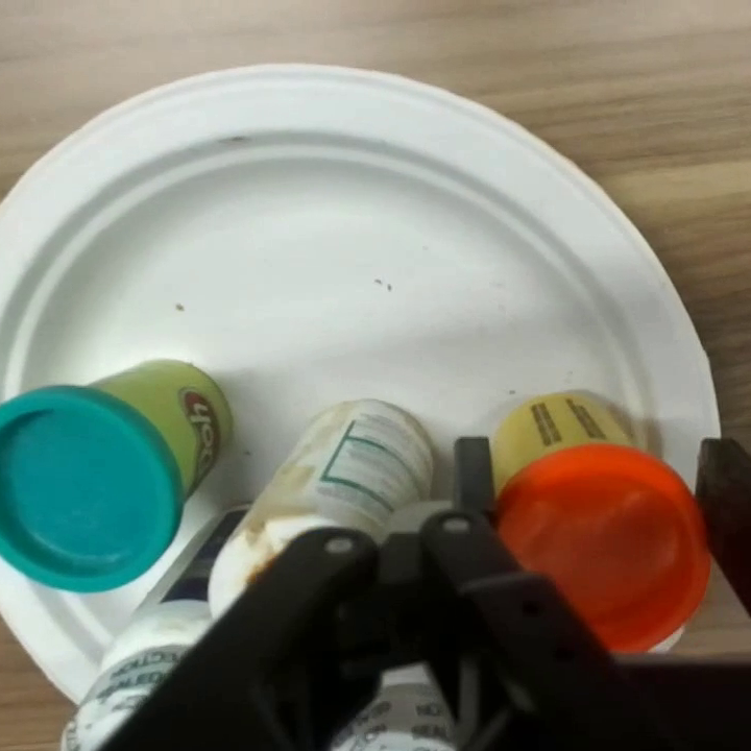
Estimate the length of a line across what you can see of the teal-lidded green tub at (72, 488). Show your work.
True size: about 4.8 cm
Edge pixels: (81, 386), (128, 582)
Size in the image = sqrt((128 - 81)^2 + (582 - 386)^2) = 202 px
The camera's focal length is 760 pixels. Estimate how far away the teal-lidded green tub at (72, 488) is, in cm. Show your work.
Distance = focal length * true size / size in the image = 760 * 4.8 / 202 = 18.1 cm
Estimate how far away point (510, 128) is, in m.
0.181
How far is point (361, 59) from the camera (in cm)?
19.8
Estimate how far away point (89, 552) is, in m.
0.187
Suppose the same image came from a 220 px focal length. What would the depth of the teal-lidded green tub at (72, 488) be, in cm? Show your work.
Distance = focal length * true size / size in the image = 220 * 4.8 / 202 = 5.2 cm
